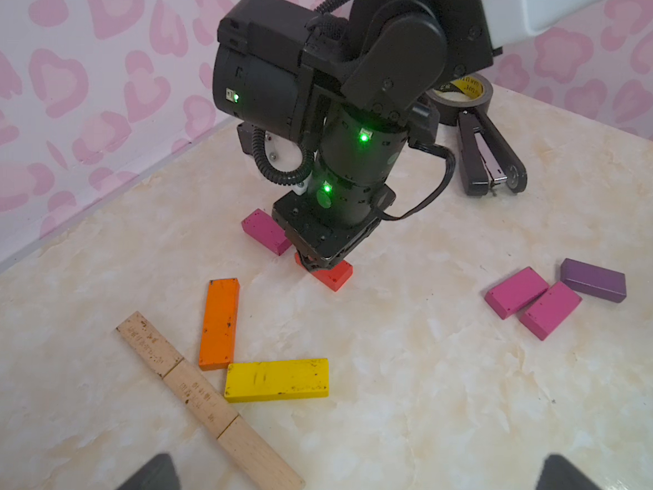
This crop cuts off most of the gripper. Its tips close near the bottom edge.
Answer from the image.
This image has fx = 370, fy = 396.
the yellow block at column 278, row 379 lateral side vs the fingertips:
Left.
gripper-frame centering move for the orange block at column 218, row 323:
Left 13.5 centimeters, then down 12.6 centimeters.
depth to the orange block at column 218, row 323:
36.3 centimeters.
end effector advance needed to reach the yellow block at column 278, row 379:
18.9 centimeters.
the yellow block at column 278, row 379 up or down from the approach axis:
Down.
